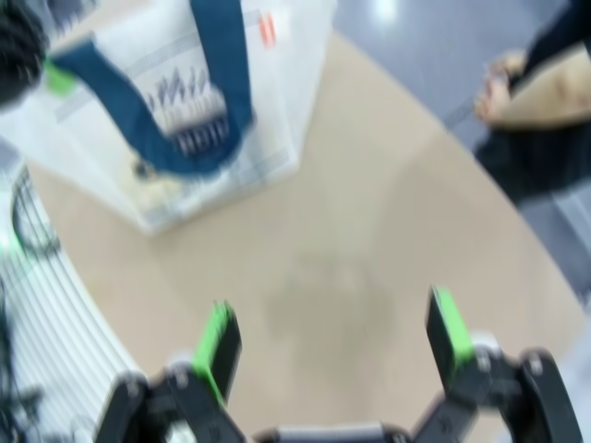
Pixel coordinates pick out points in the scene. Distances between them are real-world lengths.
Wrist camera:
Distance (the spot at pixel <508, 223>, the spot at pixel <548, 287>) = 5.2 inches
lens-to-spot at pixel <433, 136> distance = 19.9 inches
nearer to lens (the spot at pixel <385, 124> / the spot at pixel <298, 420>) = the spot at pixel <298, 420>
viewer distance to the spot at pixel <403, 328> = 17.4 inches
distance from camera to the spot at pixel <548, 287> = 17.7 inches
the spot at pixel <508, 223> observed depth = 18.6 inches
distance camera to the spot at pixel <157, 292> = 17.4 inches
